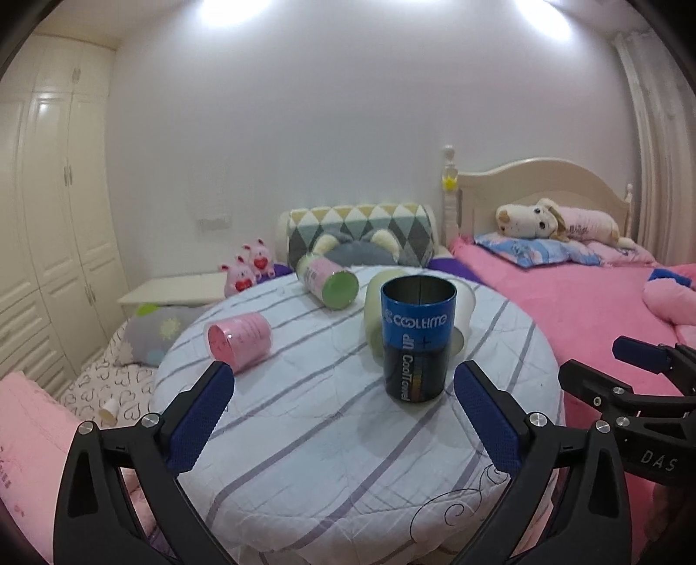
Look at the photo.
Input: What is the direct line distance between the surface at (372, 83) and the surface at (429, 101) (cm)? Format: JSON
Output: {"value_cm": 29.8}
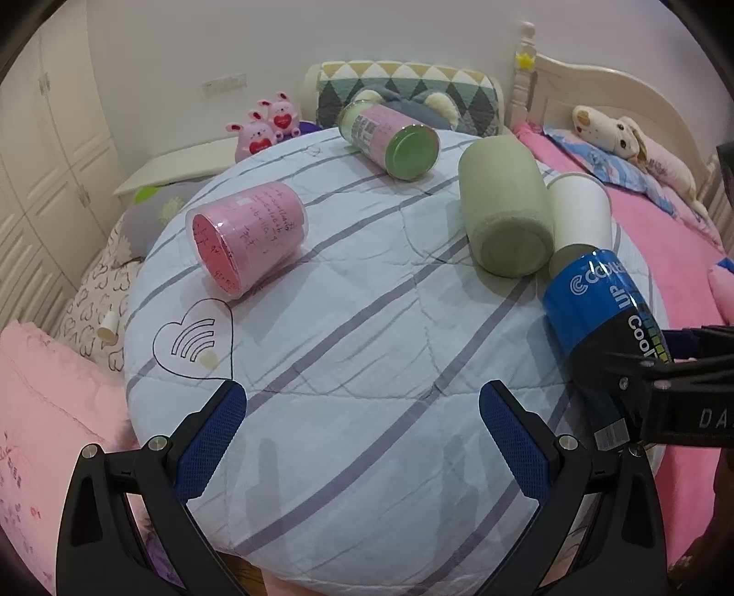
Input: What is the direct line distance between the surface at (152, 118) and the surface at (306, 458) (cm)? Format: JSON
Output: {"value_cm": 179.1}
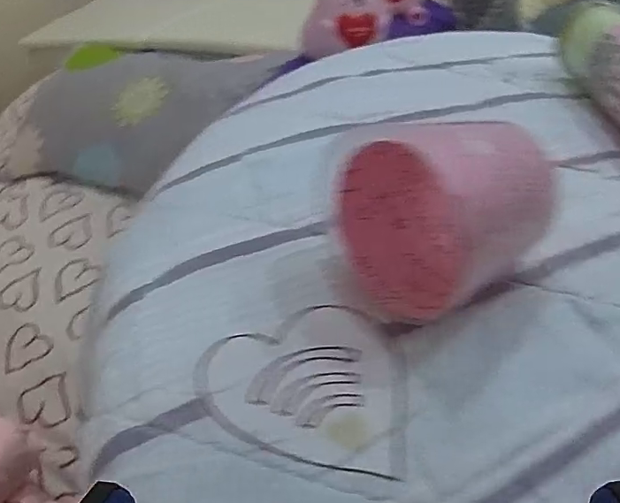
Input: What is the direct line distance between the surface at (478, 179) and the surface at (523, 43) (cm)? Format: JSON
Output: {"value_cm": 30.6}
